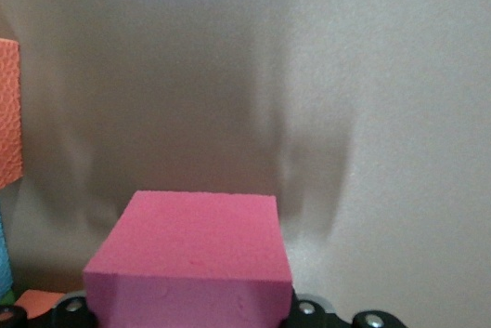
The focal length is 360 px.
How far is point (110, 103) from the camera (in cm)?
14.8
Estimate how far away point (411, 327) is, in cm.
16.5
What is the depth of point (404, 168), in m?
0.145
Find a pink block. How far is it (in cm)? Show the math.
Position in the image: (188, 277)
Edges: (84, 279), (290, 279)
Apparent size = 290 - 84 = 206 px
Actual size: about 5.7 cm
Distance from the camera = focal length * actual size / apparent size = 360 * 5.7 / 206 = 10.0 cm
